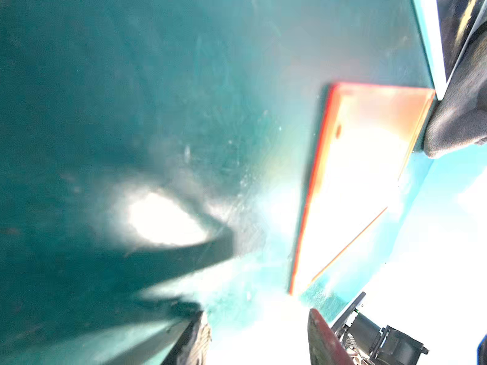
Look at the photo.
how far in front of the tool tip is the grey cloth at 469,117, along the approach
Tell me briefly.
The grey cloth at 469,117 is 21.8 centimetres ahead.
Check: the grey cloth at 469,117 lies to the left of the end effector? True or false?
false
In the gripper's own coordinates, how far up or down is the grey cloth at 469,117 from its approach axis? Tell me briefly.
It's 4.9 centimetres up.
